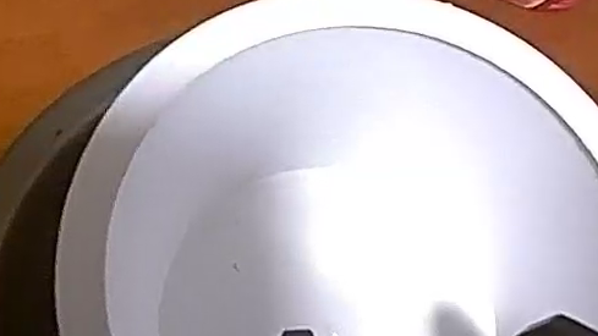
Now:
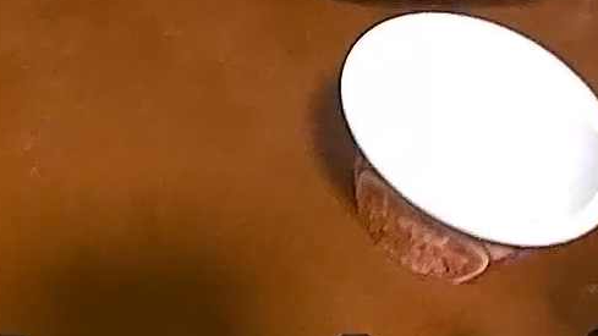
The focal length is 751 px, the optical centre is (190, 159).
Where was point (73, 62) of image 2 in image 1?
out of view
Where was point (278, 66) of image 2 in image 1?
out of view
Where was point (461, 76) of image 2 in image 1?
out of view
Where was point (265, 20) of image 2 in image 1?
out of view
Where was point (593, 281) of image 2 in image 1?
out of view
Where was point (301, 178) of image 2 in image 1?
out of view
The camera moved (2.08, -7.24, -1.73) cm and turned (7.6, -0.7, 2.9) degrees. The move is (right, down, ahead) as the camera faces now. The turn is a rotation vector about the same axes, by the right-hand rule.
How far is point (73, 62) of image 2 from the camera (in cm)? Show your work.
Same point in image 1: out of view, so can't triangulate
Estimated depth ≈ 32.5 cm
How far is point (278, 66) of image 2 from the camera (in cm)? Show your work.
Same point in image 1: out of view, so can't triangulate
Estimated depth ≈ 33.5 cm
